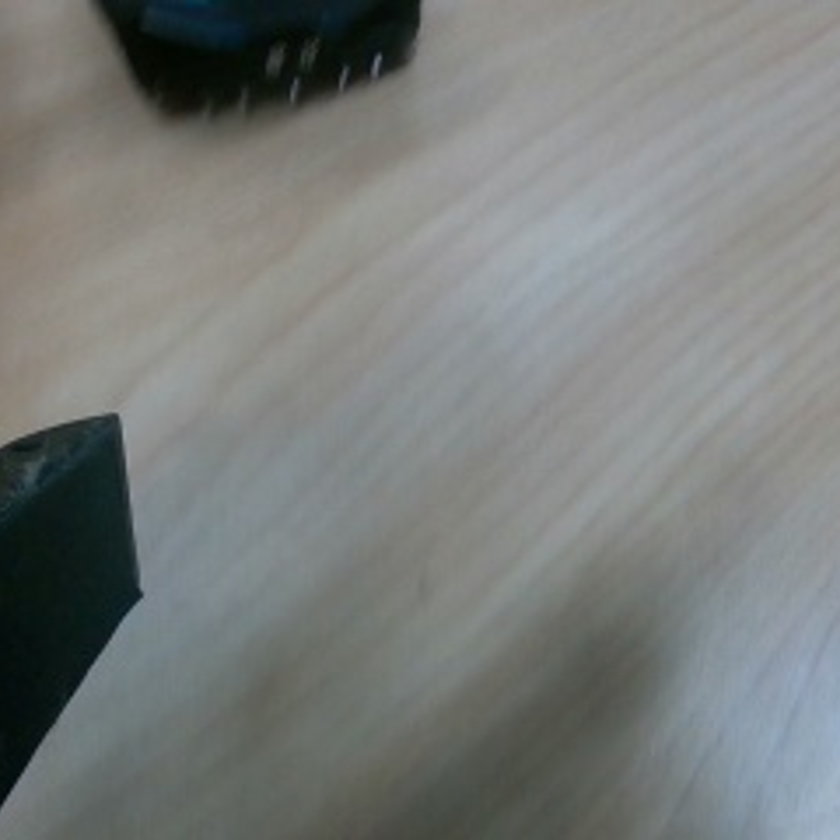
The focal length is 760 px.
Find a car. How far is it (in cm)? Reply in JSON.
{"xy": [260, 47], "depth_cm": 16.1}
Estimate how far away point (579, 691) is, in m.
0.12
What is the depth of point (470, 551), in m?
0.13
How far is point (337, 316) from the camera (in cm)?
14.9
